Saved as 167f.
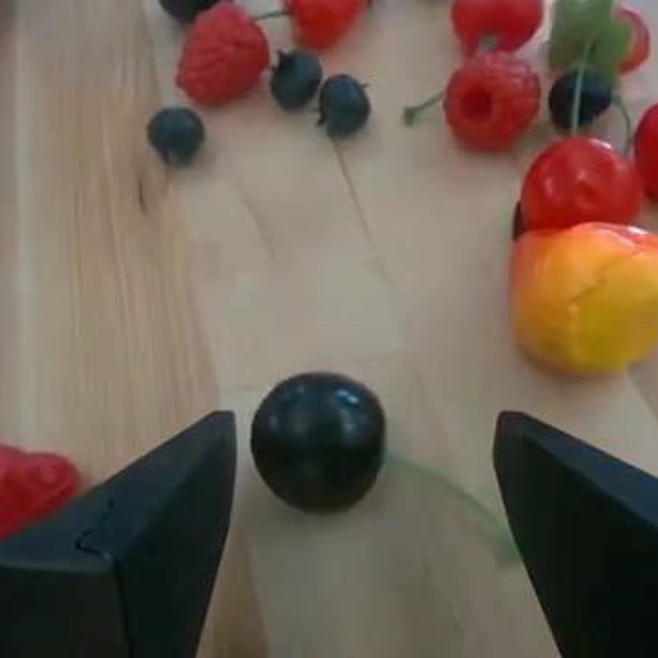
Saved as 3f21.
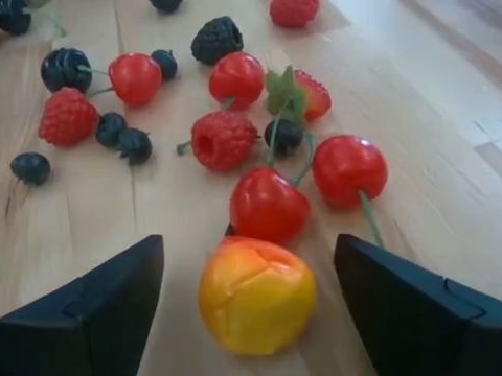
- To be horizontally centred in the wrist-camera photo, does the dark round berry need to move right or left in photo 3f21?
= right
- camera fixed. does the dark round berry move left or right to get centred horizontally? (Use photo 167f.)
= right
